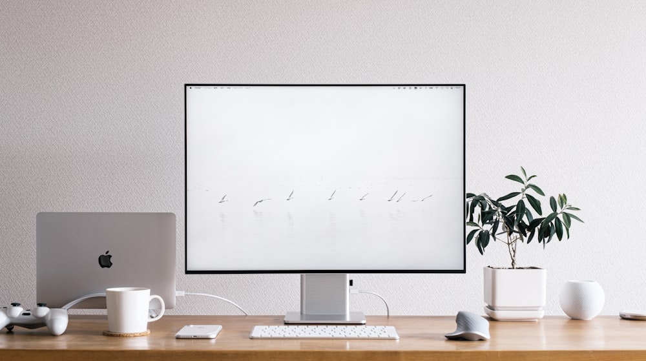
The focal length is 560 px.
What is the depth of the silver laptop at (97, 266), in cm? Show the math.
Edge pixels: (35, 260), (176, 260)
True size ~ 36.7 cm
Apparent size = 176 - 35 = 141 px
Depth = focal length * true size / apparent size = 560 * 36.7 / 141 = 145.8 cm
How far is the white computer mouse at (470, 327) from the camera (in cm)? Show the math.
Edge pixels: (444, 335), (490, 337)
True size ~ 10.0 cm
Apparent size = sqrt((490 - 444)**2 + (337 - 335)**2) = 46 px
Depth = focal length * true size / apparent size = 560 * 10.0 / 46 = 121.7 cm
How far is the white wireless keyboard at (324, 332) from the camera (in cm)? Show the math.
Edge pixels: (250, 331), (397, 331)
True size ~ 33.0 cm
Apparent size = 397 - 250 = 147 px
Depth = focal length * true size / apparent size = 560 * 33.0 / 147 = 125.7 cm
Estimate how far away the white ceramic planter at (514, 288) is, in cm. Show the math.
Edge pixels: (483, 288), (546, 288)
True size ~ 16.8 cm
Apparent size = 546 - 483 = 63 px
Depth = focal length * true size / apparent size = 560 * 16.8 / 63 = 149.3 cm
